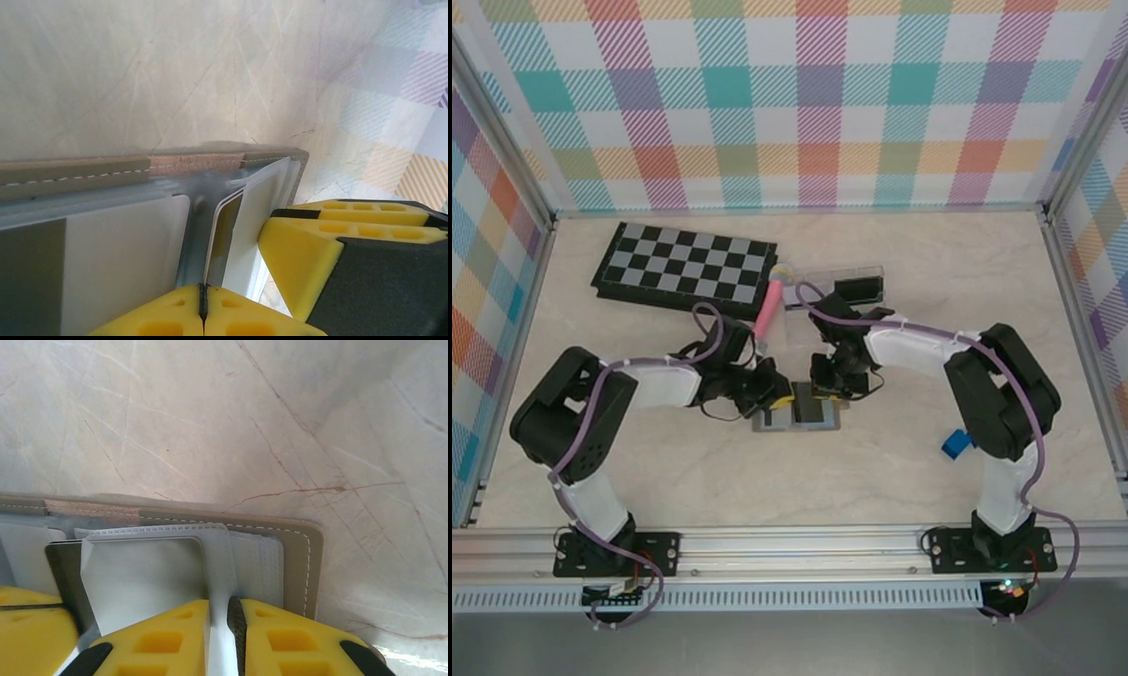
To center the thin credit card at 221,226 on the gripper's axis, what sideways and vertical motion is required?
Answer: 0.5 cm right; 1.9 cm up
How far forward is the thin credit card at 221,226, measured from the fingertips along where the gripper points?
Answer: 1.3 cm
